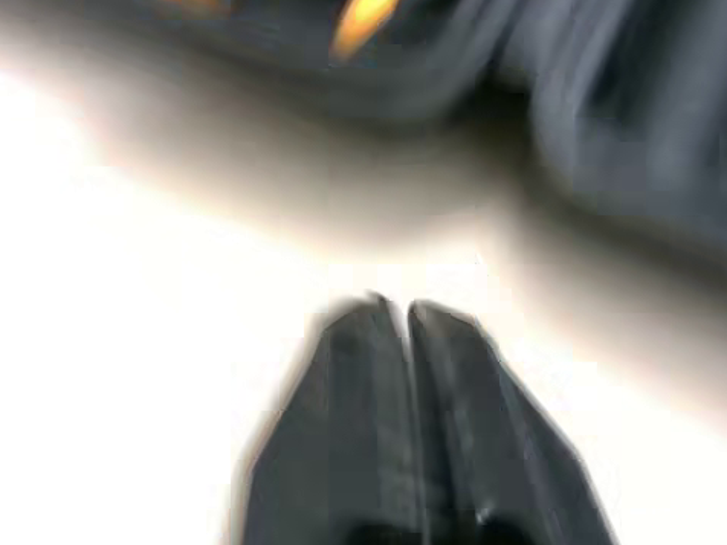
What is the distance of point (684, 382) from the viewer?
9.3 cm

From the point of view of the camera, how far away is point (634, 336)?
97mm

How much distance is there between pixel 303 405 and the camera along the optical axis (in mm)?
66

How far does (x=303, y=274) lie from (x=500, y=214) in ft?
0.125

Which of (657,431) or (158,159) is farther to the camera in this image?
(158,159)

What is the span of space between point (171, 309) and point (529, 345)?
0.066m

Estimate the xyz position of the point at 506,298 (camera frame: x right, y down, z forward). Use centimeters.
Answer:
(2.5, 0.5, 10.3)

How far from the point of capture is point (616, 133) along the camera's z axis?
94mm

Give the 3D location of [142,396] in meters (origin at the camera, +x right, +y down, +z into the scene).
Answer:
(-0.040, 0.022, 0.108)

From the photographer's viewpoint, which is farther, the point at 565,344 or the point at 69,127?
the point at 69,127

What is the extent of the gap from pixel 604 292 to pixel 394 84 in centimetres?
5.0

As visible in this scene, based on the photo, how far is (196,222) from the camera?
121 millimetres

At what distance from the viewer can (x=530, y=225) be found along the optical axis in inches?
4.27

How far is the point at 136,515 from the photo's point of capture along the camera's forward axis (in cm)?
9.8

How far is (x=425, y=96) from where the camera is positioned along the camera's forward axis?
102 mm

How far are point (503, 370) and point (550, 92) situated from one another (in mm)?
51

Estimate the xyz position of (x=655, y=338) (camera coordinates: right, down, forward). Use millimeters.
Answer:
(48, 11, 97)

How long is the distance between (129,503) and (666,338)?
0.306ft

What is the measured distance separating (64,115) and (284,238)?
63 millimetres

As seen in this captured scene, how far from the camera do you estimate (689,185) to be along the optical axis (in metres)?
0.091
